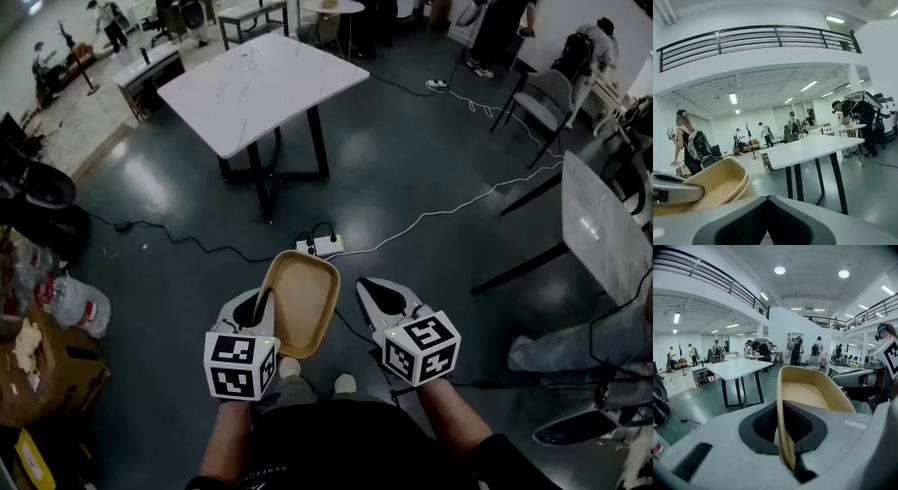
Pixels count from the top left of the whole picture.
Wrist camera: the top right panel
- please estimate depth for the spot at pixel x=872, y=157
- It's roughly 1849 mm from the lens.
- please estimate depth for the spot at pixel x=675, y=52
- It's roughly 2236 mm from the lens.
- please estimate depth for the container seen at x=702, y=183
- It's roughly 172 mm from the lens.
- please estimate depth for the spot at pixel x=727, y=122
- It's roughly 5006 mm from the lens.
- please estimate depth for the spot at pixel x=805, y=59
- It's roughly 2893 mm from the lens.
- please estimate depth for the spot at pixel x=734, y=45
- It's roughly 2619 mm from the lens.
